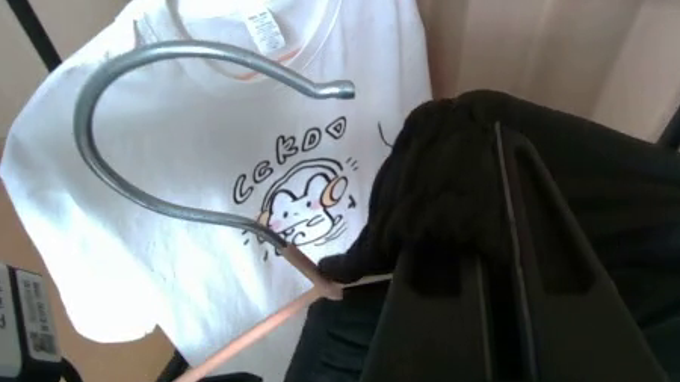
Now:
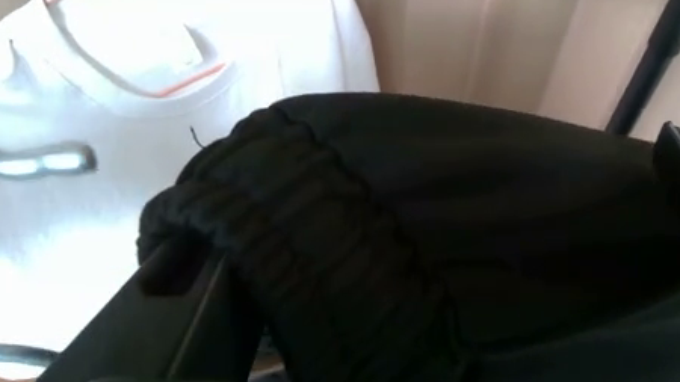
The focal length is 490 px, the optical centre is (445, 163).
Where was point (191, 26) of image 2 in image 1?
[277, 13]
